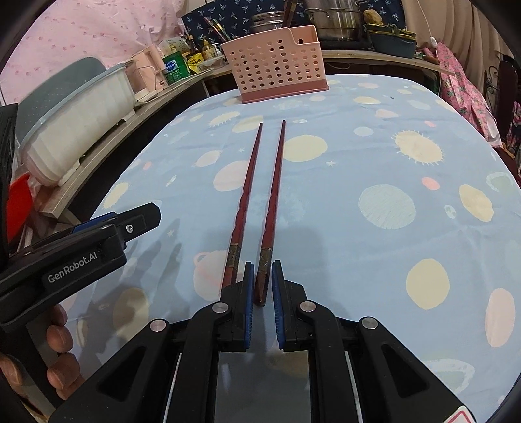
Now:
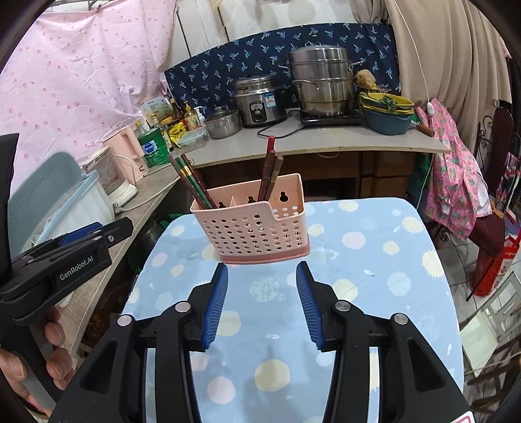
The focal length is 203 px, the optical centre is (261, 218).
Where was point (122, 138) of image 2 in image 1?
[145, 56]
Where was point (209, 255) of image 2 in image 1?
[231, 103]
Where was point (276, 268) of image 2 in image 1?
[298, 96]
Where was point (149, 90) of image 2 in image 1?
[168, 30]
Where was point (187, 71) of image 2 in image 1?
[204, 14]
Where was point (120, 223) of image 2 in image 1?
moved
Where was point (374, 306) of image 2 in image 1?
[400, 110]
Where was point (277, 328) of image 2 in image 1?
[304, 118]
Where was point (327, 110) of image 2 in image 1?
[338, 35]
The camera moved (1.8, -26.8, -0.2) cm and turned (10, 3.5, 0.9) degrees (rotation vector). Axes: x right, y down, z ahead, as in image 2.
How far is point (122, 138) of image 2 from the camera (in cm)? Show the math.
Same point in image 1: (145, 56)
Lens distortion: too large to triangulate
Depth by eye ~ 62.6 cm
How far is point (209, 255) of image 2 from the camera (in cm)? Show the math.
Same point in image 1: (231, 103)
Lens distortion: too large to triangulate
Depth by eye ~ 43.6 cm
